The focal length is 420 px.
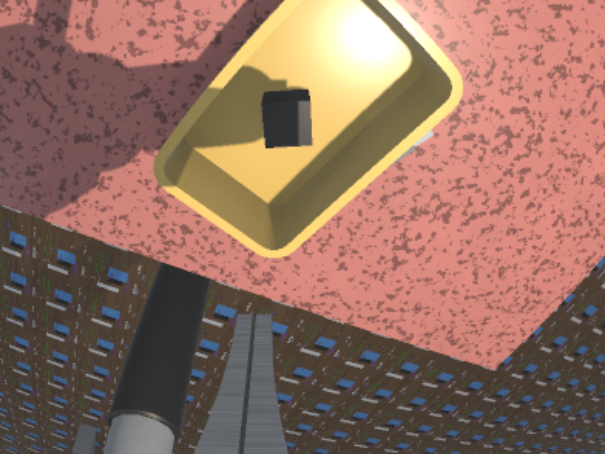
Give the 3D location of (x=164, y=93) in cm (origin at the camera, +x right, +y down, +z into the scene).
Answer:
(-8.6, -8.5, 24.8)

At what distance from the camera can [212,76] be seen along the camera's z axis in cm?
24.4

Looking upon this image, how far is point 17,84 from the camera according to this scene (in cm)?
23.4

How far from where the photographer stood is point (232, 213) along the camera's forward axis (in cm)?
24.6

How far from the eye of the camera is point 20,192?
278 millimetres

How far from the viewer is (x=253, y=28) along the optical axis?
230 mm

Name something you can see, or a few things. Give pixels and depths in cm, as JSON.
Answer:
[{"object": "block", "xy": [286, 118], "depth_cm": 23.0}, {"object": "bin", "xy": [349, 107], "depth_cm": 25.5}]

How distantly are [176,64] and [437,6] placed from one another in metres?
0.159

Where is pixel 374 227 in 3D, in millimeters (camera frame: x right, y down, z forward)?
(52, 0, 307)

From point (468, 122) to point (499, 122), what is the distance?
0.023 metres

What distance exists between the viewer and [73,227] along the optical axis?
298 millimetres

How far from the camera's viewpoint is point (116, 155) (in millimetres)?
269

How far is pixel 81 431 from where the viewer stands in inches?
79.85
